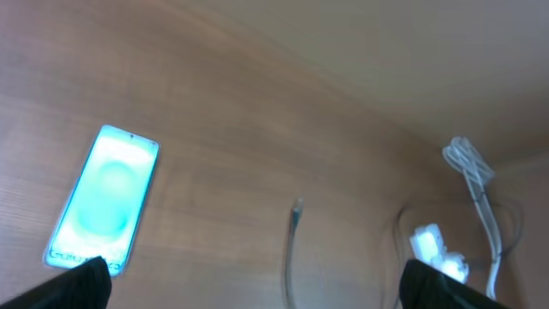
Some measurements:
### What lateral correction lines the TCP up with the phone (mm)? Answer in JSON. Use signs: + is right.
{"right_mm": -164}

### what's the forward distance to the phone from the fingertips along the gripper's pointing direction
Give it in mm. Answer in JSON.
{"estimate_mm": 180}

